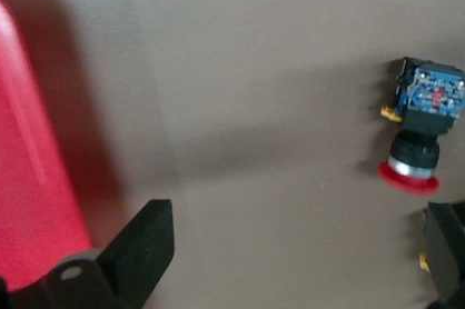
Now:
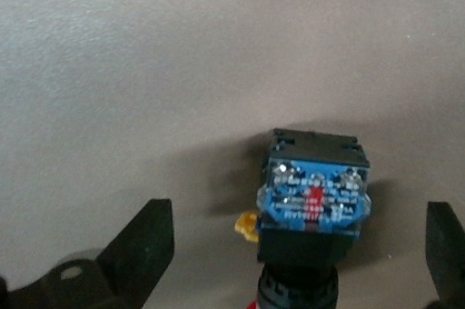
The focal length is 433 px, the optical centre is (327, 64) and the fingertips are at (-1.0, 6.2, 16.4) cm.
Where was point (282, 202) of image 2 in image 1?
[420, 94]
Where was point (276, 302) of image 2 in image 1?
[407, 153]
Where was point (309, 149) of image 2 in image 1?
[436, 66]
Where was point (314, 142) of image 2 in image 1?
[434, 64]
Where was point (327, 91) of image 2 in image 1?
[441, 36]
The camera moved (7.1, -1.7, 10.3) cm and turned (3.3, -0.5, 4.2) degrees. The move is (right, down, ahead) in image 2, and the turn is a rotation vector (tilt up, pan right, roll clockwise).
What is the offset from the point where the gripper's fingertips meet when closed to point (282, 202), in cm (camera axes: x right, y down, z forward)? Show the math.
In image 1: (420, 94)
Lens distortion: small
Corrected for the turn = (420, 94) rotated by (-3.3, 0.5, -4.2) degrees = (427, 112)
Parallax in x = 427 - 282 = 145 px
Pixels from centre = 427 - 327 = 100 px
Depth = (focal length * move right - pixels from centre * move ahead) / parallax = (433 * 7.1 - 100 * 10.3) / 145 = (3074.3 - 1030) / 145 = 2044.3 / 145 = 14.1 cm
Right of the camera = (x - centre x) * depth / focal length = (282 - 327) * 14.1 / 433 = -1.5 cm
Down from the camera = (y - centre y) * depth / focal length = (202 - 64) * 14.1 / 433 = 4.5 cm
Offset = (right, down, depth) - fingertips = (-1.5, 4.5, 14.1) - (-1.0, 6.2, 16.4) = (-0.5, -1.7, -2.3) cm
Between the fingers? no
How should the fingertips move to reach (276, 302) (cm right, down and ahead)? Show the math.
In image 1: (407, 153)
Lens distortion: small
Corrected for the turn = (407, 153) rotated by (-3.3, 0.5, -4.2) degrees = (419, 173)
Parallax in x = 419 - 276 = 143 px
Pixels from centre = 419 - 327 = 92 px
Depth = (focal length * move right - pixels from centre * move ahead) / parallax = (433 * 7.1 - 92 * 10.3) / 143 = (3074.3 - 947.6) / 143 = 2126.7 / 143 = 14.9 cm
Right of the camera = (x - centre x) * depth / focal length = (276 - 327) * 14.9 / 433 = -1.8 cm
Down from the camera = (y - centre y) * depth / focal length = (302 - 64) * 14.9 / 433 = 8.2 cm
Offset = (right, down, depth) - fingertips = (-1.8, 8.2, 14.9) - (-1.0, 6.2, 16.4) = (-0.8, 2.0, -1.5) cm
Between the fingers? no
